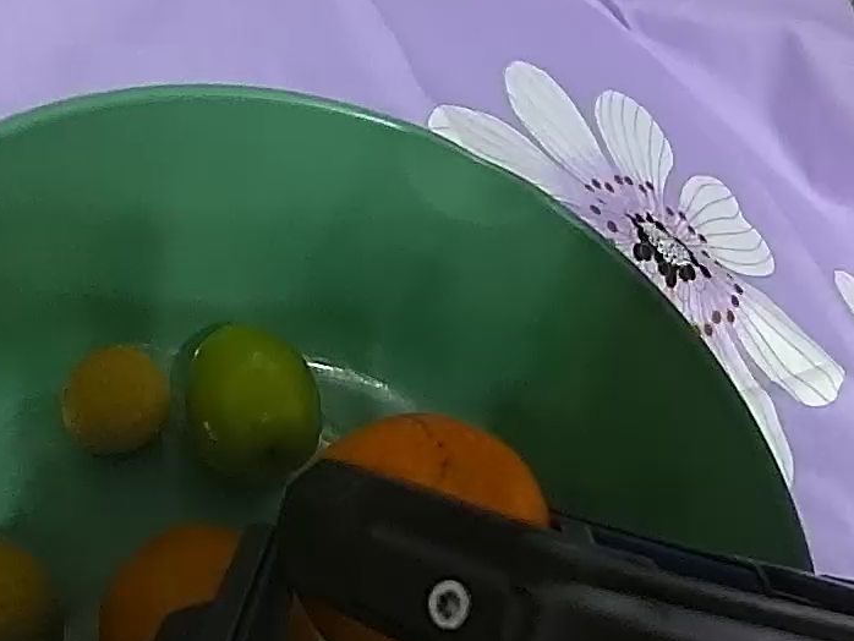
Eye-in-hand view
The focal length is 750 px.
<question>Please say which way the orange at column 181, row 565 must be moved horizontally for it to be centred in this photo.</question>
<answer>right</answer>
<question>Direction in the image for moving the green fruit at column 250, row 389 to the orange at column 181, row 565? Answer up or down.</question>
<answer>down</answer>
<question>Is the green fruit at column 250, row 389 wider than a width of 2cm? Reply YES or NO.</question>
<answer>YES</answer>
